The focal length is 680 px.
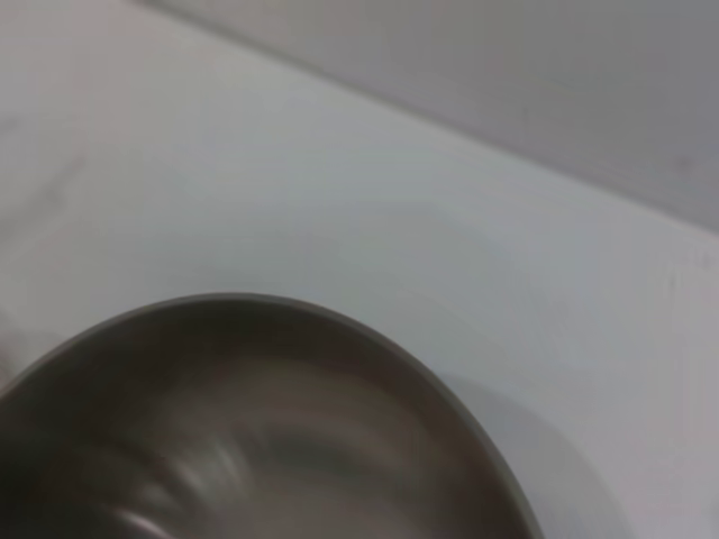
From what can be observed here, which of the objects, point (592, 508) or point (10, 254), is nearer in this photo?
point (592, 508)

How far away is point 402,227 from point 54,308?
200 millimetres

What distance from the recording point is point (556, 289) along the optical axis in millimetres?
363

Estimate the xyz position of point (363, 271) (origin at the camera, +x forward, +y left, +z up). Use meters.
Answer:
(0.382, 0.002, 0.000)

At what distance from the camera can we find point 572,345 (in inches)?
13.65

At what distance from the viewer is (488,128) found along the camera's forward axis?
41.3cm

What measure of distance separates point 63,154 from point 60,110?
3.8 cm

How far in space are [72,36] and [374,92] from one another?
0.22m

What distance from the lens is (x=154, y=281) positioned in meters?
0.39

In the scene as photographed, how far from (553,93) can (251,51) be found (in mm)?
215

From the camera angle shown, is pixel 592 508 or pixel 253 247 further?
pixel 253 247

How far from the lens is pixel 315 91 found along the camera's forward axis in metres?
0.45

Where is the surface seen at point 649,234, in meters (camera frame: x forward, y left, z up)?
(0.375, -0.154, 0.020)

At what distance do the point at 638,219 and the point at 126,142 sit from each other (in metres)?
0.31

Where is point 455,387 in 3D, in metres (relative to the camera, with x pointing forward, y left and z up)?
(0.344, -0.045, -0.059)

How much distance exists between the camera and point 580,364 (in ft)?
1.12

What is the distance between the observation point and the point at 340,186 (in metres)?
0.41

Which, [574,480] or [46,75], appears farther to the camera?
[46,75]

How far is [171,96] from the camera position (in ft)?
1.49

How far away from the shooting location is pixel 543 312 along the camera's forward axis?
14.07 inches

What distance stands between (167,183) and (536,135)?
22.2cm
